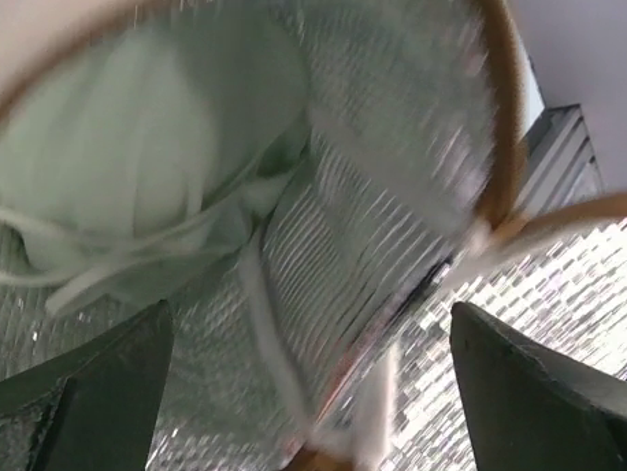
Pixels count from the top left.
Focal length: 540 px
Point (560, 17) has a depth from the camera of 60.5 centimeters.
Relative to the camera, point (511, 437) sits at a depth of 10.1 centimeters.
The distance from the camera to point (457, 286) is 16.0 centimeters.
